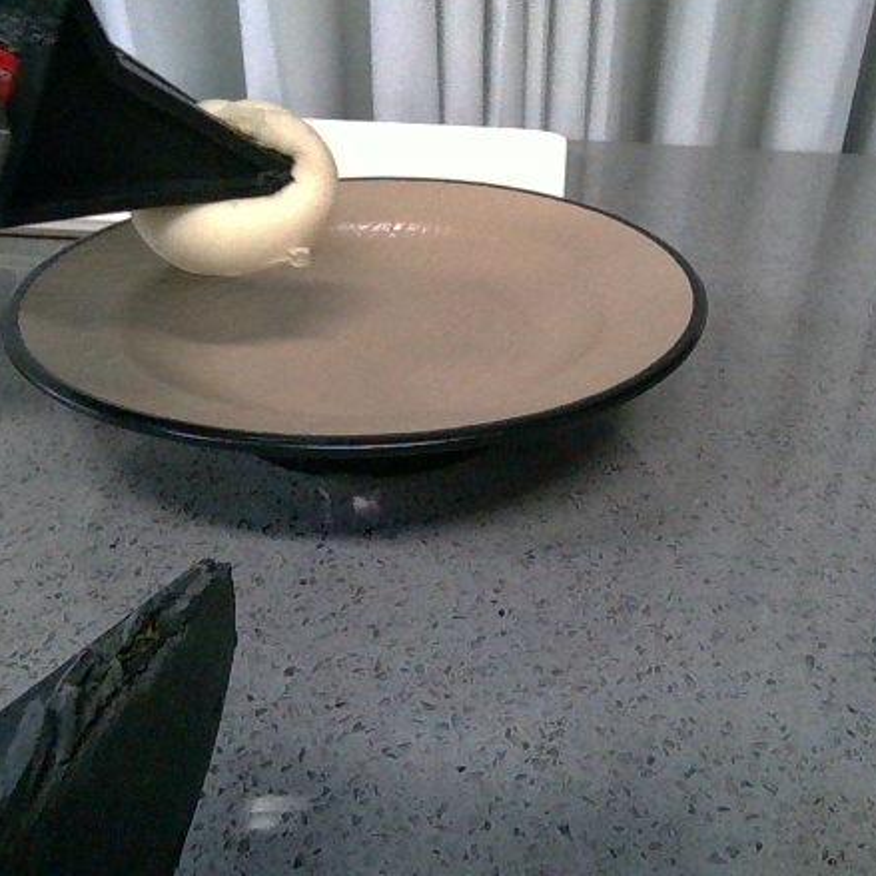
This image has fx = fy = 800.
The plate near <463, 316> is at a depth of 12.2 inches.
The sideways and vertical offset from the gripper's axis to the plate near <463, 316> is 0.5 inches left and 2.2 inches down.
